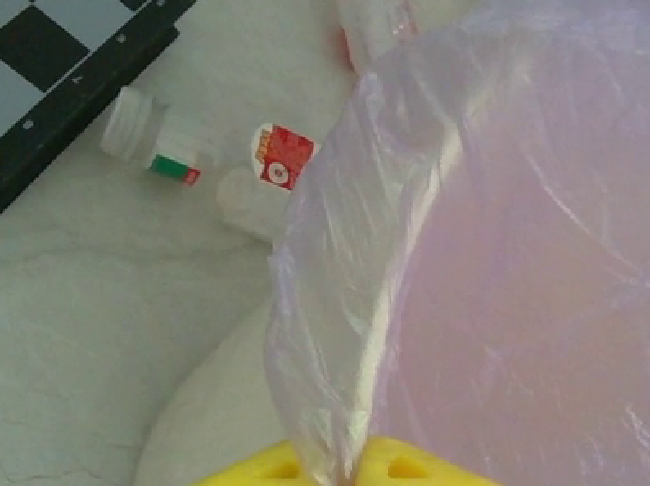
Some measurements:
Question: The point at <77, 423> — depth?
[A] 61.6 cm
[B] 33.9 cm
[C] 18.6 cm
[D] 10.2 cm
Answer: [B]

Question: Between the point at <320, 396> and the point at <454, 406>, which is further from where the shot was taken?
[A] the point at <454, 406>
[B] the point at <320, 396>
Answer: [A]

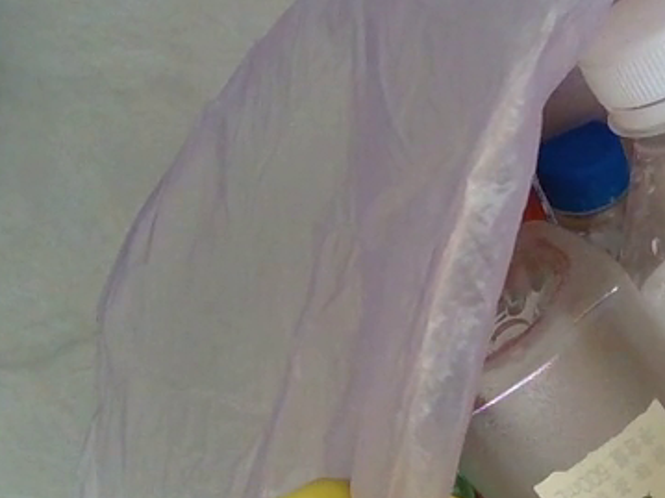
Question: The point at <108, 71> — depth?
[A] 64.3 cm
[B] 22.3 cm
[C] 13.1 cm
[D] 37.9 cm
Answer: [D]

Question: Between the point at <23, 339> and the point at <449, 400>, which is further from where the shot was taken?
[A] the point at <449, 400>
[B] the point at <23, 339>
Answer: [B]

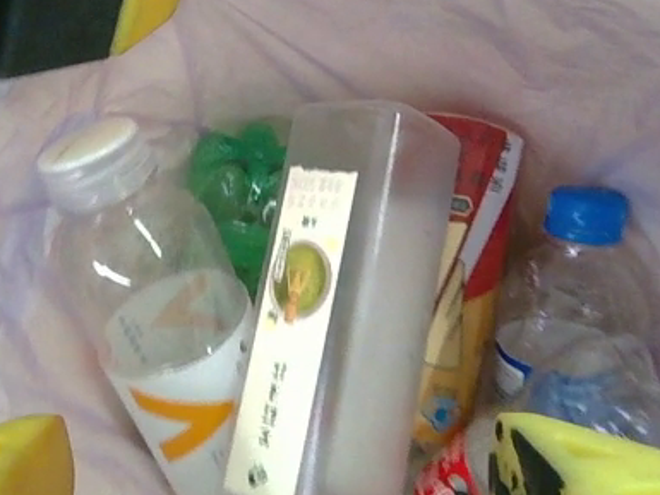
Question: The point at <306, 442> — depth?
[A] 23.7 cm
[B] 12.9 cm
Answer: [A]

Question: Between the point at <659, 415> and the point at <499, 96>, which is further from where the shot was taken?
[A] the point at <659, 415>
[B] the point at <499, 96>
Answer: [B]

